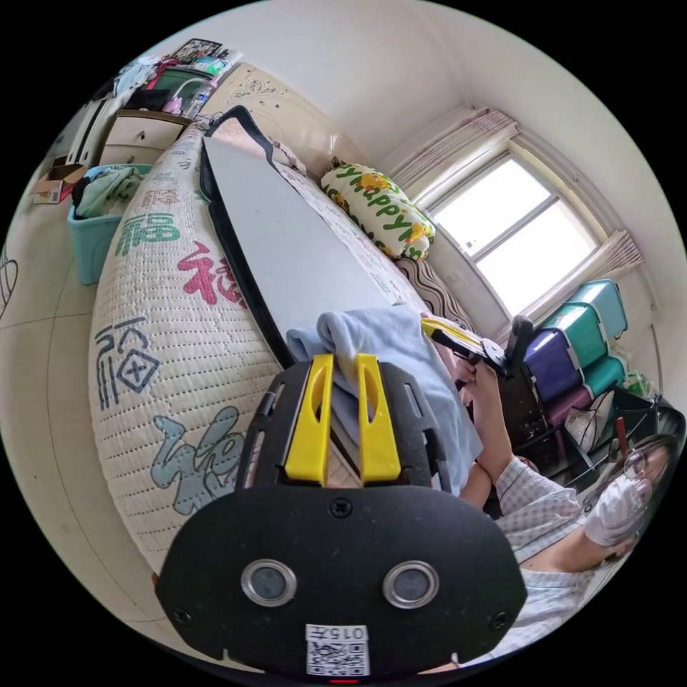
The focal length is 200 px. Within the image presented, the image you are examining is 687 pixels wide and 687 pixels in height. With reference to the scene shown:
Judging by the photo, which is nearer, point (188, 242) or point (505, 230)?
point (188, 242)

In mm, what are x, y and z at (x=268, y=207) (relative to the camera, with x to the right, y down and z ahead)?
(-183, -337, 383)

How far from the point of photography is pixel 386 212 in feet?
4.242

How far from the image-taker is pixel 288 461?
0.063m

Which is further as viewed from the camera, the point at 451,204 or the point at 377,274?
the point at 451,204

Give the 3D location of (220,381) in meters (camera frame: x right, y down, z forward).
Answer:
(-0.101, 0.025, 0.143)

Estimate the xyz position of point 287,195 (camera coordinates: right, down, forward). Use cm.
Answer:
(-20.6, -54.7, 57.1)

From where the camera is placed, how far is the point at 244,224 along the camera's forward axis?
0.273 m

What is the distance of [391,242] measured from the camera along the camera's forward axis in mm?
1381

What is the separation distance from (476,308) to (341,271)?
5.529 feet

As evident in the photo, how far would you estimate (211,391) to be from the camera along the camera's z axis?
0.435 ft

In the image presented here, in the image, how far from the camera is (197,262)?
185 millimetres

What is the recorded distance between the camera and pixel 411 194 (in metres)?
1.615

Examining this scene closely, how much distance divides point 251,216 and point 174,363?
319mm

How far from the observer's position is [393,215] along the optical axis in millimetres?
1288

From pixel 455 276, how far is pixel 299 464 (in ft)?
6.747

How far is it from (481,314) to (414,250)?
0.848 m

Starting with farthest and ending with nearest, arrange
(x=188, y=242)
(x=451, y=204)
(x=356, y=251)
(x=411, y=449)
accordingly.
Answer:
(x=451, y=204) → (x=356, y=251) → (x=188, y=242) → (x=411, y=449)

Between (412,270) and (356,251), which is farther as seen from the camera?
(412,270)

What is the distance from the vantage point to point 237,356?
168 mm

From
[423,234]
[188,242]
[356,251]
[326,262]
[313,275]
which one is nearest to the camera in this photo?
[188,242]

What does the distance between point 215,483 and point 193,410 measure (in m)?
0.053

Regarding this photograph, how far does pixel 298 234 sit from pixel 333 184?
144.3 cm
